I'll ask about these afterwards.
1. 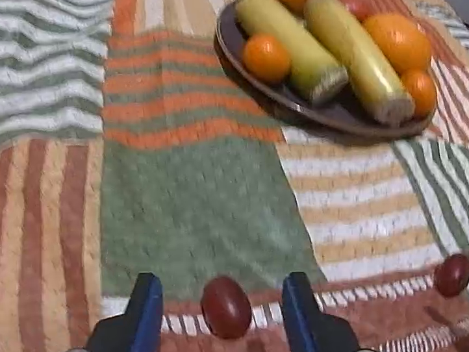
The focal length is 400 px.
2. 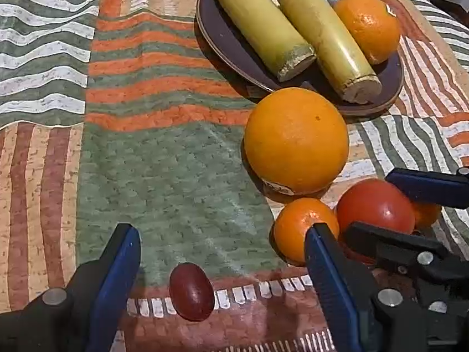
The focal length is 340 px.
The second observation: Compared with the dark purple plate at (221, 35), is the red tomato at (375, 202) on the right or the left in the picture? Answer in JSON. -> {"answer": "right"}
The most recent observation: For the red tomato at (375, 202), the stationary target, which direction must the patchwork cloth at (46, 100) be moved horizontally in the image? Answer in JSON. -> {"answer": "right"}
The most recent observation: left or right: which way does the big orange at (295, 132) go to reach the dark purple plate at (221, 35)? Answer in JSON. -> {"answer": "left"}
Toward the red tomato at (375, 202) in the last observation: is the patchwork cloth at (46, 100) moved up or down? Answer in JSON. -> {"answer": "down"}
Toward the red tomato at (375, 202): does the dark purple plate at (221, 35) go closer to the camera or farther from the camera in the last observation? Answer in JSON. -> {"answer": "closer"}
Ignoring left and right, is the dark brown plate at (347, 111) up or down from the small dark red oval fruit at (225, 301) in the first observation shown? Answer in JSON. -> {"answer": "up"}
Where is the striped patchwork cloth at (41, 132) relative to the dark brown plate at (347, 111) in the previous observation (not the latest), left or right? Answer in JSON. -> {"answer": "left"}
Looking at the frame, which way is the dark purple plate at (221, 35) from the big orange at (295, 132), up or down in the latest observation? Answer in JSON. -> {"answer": "up"}
